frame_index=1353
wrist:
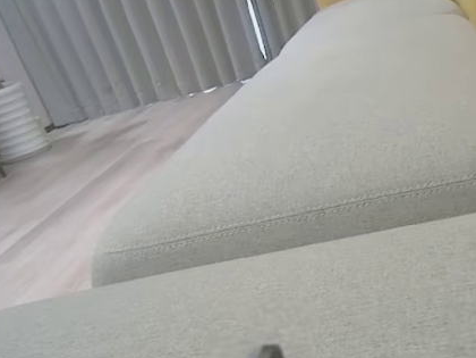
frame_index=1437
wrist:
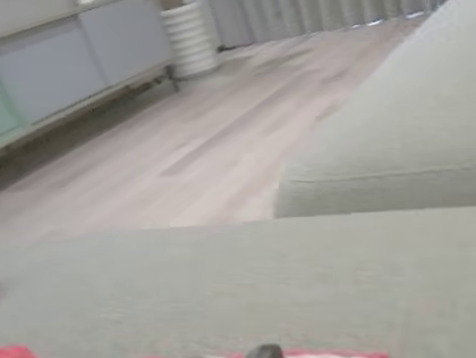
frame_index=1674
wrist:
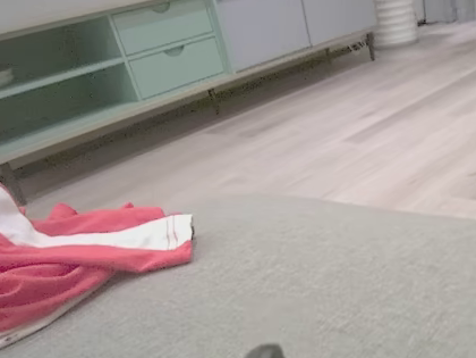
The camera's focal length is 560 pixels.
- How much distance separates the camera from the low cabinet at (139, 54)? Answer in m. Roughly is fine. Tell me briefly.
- Approximately 2.3 m.
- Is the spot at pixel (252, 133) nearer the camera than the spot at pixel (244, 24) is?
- Yes
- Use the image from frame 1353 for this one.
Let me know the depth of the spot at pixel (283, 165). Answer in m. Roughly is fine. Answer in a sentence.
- It's about 0.6 m away.
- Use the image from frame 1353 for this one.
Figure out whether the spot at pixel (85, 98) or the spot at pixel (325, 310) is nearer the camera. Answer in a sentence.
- The spot at pixel (325, 310) is nearer.
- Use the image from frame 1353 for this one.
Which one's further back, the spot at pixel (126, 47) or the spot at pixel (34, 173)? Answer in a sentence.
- The spot at pixel (126, 47) is the more distant one.
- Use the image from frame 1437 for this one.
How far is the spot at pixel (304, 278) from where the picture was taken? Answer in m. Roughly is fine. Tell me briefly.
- 0.3 m.
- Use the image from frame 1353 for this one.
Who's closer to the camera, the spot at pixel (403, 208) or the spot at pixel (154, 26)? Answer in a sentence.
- It's the spot at pixel (403, 208).
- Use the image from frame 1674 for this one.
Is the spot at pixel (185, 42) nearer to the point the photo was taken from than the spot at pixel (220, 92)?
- Yes
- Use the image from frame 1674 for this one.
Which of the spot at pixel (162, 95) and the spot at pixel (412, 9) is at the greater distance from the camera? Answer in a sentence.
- The spot at pixel (412, 9) is further.
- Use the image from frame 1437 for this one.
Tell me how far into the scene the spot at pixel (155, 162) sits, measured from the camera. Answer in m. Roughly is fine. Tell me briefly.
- Roughly 2.2 m from the viewpoint.
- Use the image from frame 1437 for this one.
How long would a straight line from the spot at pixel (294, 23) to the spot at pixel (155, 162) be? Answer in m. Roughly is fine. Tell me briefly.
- Best guess: 2.2 m.
